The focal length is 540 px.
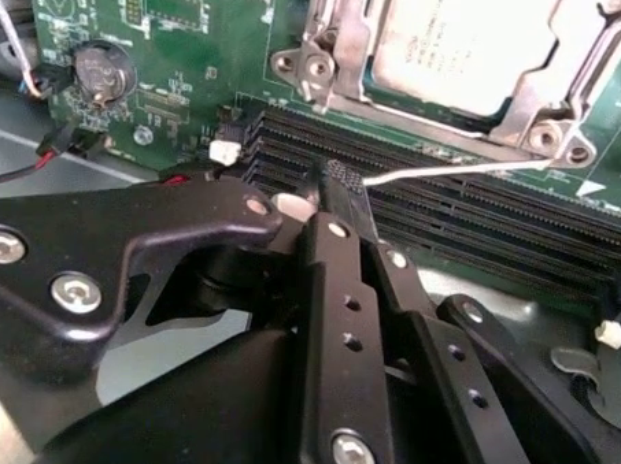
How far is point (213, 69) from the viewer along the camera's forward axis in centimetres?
18.4

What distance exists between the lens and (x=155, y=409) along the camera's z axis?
0.065m

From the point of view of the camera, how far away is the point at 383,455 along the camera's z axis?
2.59 inches

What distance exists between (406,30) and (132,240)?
0.331ft

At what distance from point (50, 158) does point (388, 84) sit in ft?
0.427

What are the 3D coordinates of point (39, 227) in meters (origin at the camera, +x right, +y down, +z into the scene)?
(-0.040, -0.001, 0.078)

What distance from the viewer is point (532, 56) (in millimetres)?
146

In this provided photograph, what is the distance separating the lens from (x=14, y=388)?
0.214 feet

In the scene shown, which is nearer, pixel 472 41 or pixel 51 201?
pixel 51 201

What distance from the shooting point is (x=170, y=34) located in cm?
18.0

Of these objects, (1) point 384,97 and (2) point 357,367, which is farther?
(1) point 384,97

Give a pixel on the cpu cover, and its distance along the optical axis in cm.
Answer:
[580,33], 14.0 cm

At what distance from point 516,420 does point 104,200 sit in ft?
0.281

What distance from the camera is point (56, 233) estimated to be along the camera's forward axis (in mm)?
79

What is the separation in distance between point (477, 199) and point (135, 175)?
5.28 inches

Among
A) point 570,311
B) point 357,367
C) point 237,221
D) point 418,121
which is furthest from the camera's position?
point 570,311

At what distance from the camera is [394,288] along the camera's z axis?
11.7cm

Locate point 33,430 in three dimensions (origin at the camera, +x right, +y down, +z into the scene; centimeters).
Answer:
(-3.2, 2.3, 6.2)
